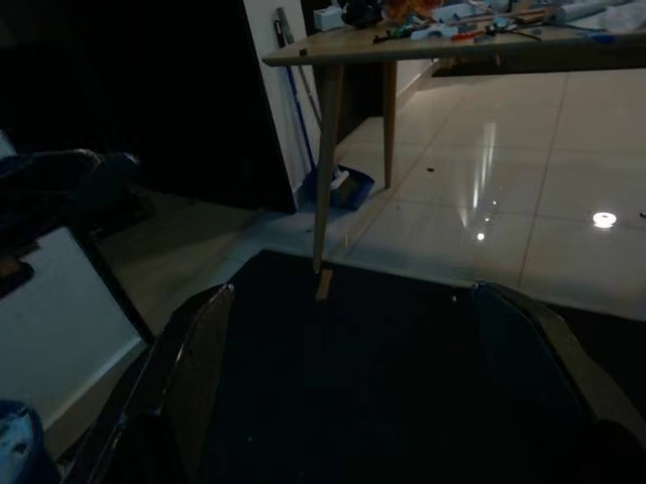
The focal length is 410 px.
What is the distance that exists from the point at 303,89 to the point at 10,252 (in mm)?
1538

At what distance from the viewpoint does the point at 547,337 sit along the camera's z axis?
0.08m

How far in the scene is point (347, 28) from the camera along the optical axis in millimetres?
1138

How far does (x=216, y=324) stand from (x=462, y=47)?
80.7cm

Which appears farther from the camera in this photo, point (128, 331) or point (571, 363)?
point (128, 331)

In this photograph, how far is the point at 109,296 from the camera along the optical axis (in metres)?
1.03

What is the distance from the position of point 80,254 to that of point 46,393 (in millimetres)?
345

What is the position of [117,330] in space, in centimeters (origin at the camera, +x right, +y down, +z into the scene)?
(-54.6, 24.2, 107.0)

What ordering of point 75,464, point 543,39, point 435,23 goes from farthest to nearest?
point 435,23
point 543,39
point 75,464

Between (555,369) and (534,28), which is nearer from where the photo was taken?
(555,369)

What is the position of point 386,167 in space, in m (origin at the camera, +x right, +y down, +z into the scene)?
(0.244, -0.283, 1.657)

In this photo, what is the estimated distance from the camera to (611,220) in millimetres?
1313

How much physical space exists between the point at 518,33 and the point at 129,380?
87.1cm

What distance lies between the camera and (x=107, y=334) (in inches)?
41.28

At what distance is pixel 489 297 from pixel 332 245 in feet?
4.47

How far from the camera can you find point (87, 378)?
104.2 centimetres

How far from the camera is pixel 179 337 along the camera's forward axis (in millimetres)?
82

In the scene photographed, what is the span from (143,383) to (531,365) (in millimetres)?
73

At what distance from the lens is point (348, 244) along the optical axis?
1455 millimetres

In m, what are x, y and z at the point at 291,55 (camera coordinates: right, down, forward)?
(-0.081, -0.425, 0.953)

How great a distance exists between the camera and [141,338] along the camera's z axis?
113.9 centimetres

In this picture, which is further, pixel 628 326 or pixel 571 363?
pixel 628 326

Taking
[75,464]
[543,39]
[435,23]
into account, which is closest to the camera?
[75,464]
